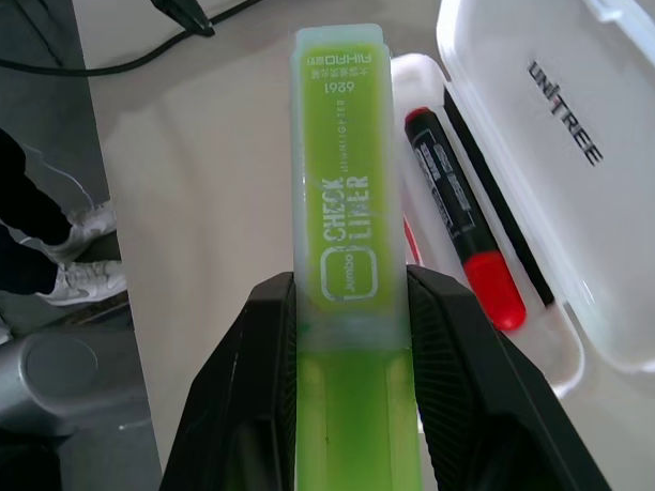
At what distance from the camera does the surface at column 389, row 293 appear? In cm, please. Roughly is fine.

9 centimetres

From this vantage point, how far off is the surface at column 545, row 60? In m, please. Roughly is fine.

0.16 metres

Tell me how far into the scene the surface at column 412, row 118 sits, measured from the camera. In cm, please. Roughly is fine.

23 centimetres

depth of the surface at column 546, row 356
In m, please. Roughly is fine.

0.18 metres

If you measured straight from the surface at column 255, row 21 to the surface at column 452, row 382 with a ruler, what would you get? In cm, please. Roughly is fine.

34 centimetres

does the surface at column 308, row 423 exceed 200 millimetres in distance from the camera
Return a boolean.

false

